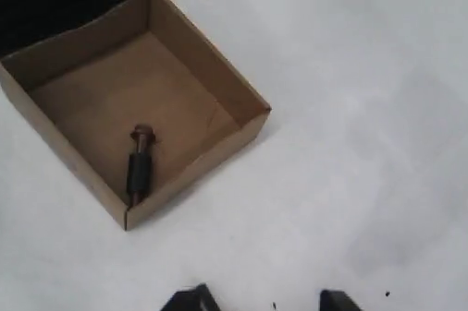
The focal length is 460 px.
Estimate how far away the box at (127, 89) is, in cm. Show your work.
Actual span: about 14.9 cm
Endpoints: (75, 30), (203, 175)
Apparent span = sqrt((203 - 75)^2 + (175 - 30)^2) = 193 px
Depth = focal length * actual span / apparent span = 460 * 14.9 / 193 = 35.5 cm
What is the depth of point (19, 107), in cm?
35.0
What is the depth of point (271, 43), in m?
0.46
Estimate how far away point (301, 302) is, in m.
0.37
